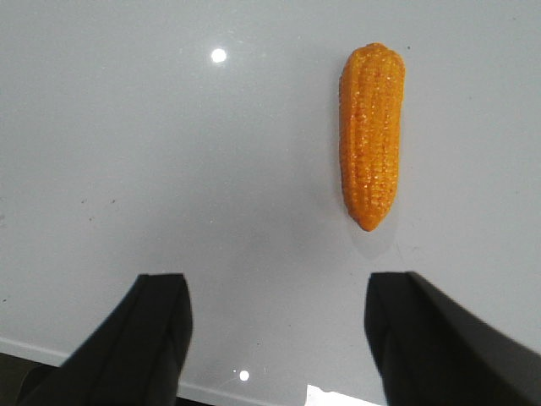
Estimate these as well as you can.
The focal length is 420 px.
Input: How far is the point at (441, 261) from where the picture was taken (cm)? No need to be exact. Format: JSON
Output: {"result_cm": 31}
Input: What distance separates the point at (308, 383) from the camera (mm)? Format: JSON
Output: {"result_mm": 289}
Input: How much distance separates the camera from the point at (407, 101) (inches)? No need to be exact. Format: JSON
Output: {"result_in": 13}
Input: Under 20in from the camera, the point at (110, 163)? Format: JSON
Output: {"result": true}
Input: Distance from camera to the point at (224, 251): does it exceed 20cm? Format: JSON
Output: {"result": true}
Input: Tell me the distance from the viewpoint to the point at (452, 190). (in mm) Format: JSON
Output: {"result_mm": 320}
